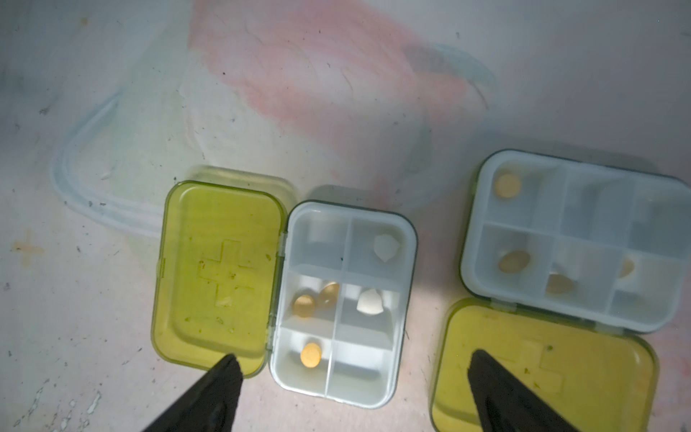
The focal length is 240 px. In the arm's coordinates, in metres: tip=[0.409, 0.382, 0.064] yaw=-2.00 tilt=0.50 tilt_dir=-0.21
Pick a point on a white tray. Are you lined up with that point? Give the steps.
White tray: pixel (344, 299)
Where the gripper would land: (357, 319)
Offset right in the picture ≈ -0.008 m
Offset up in the picture ≈ 0.010 m
Picture right, in the arm's axes = (cos(yaw), sin(yaw)) = (cos(-2.00), sin(-2.00)) = (-0.416, -0.909)
Picture up, in the arm's axes = (-sin(yaw), cos(yaw)) = (0.909, -0.416)
Move = offset right * picture right + offset up * picture up = -0.008 * (-0.416, -0.909) + 0.010 * (0.909, -0.416) = (0.012, 0.003) m
New position = tip + move = (0.409, 0.382) + (0.012, 0.003) = (0.421, 0.385) m
Length of the move = sqrt(0.012^2 + 0.003^2) = 0.012 m
Lined up (within 0.02 m)? 0.012 < 0.02, so yes
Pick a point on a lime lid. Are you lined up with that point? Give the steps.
Lime lid: pixel (218, 273)
Where the gripper would land: (357, 319)
Offset right in the picture ≈ -0.086 m
Offset up in the picture ≈ 0.021 m
Picture right, in the arm's axes = (cos(yaw), sin(yaw)) = (cos(-2.00), sin(-2.00)) = (-0.416, -0.909)
Picture up, in the arm's axes = (-sin(yaw), cos(yaw)) = (0.909, -0.416)
Move = offset right * picture right + offset up * picture up = -0.086 * (-0.416, -0.909) + 0.021 * (0.909, -0.416) = (0.055, 0.069) m
New position = tip + move = (0.409, 0.382) + (0.055, 0.069) = (0.464, 0.451) m
Length of the move = sqrt(0.055^2 + 0.069^2) = 0.088 m
Lined up (within 0.02 m)? 0.088 >= 0.02, so no
